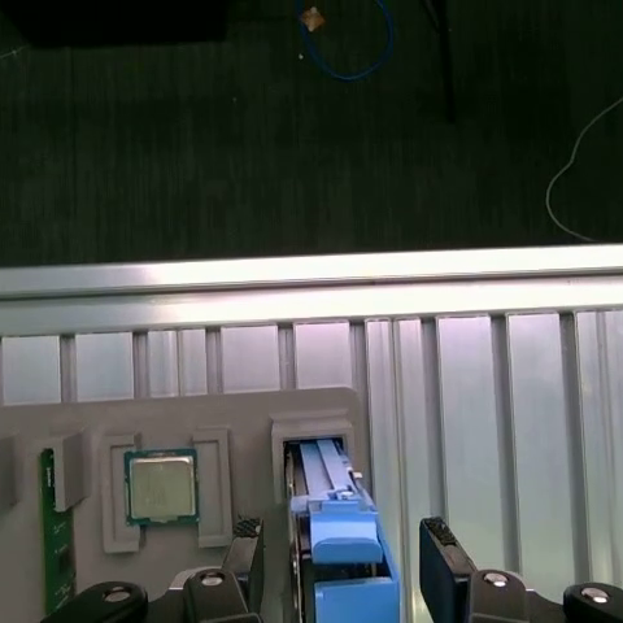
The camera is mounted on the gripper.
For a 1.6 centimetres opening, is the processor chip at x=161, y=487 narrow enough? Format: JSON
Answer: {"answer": false}
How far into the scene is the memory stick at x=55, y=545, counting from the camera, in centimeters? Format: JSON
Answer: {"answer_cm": 24.8}
